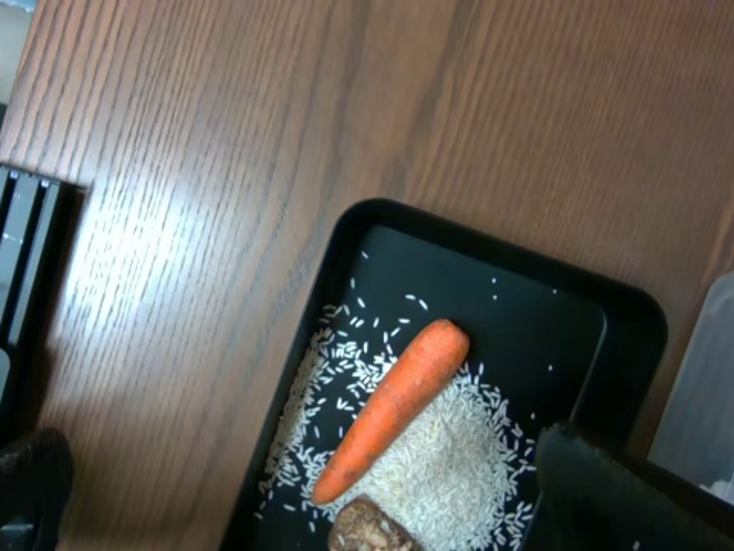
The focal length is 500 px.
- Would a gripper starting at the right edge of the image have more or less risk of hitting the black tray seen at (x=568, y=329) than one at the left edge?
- More.
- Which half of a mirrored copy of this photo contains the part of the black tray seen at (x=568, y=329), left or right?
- Left.
